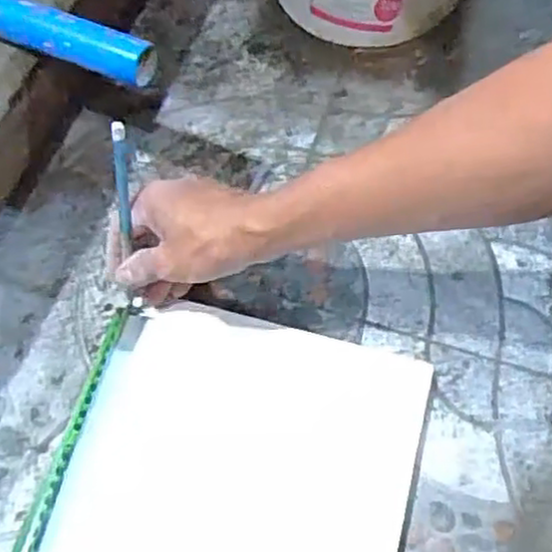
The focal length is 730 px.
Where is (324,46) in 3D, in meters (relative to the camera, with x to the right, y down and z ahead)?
(0.048, -0.231, 0.712)

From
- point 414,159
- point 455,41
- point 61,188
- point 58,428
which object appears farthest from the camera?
point 455,41

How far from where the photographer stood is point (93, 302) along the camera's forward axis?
23.71 inches

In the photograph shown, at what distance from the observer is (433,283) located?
0.607 meters

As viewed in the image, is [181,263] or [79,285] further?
[79,285]

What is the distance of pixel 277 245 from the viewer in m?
0.473

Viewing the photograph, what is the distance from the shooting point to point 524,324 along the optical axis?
592mm

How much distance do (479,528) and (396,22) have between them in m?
0.462

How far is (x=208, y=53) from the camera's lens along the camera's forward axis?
710mm

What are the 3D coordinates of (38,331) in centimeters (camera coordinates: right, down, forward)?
(-18.5, 4.2, 58.9)

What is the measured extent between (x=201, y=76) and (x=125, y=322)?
26.3 cm

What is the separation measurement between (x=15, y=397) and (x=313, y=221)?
275 millimetres

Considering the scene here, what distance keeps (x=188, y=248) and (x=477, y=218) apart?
7.50 inches

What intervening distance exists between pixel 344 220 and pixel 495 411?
22.6 cm

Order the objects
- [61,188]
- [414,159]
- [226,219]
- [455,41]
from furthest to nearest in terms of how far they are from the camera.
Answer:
1. [455,41]
2. [61,188]
3. [226,219]
4. [414,159]

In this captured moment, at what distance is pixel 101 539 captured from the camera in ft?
1.698

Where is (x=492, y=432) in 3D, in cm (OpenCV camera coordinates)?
(16.5, 11.9, 55.3)

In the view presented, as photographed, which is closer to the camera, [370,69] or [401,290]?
[401,290]

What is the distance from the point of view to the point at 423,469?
0.541 m

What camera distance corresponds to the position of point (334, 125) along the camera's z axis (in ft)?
2.211

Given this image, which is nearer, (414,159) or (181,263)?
(414,159)

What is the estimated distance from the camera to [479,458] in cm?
54.4

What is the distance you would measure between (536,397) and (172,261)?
30.0 cm
